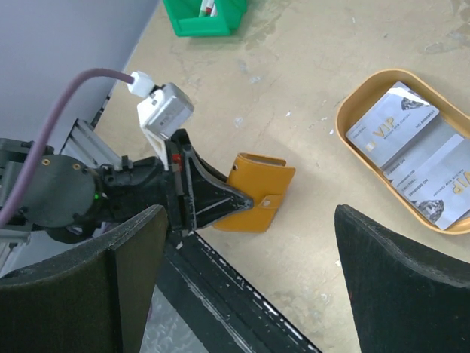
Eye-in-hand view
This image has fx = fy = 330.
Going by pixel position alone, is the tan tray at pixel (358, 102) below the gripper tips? no
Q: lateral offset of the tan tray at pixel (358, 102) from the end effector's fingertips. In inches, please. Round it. 5in to the right
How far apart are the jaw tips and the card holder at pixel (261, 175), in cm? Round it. 24cm
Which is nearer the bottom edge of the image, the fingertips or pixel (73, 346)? pixel (73, 346)
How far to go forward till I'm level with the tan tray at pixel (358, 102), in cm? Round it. 23cm
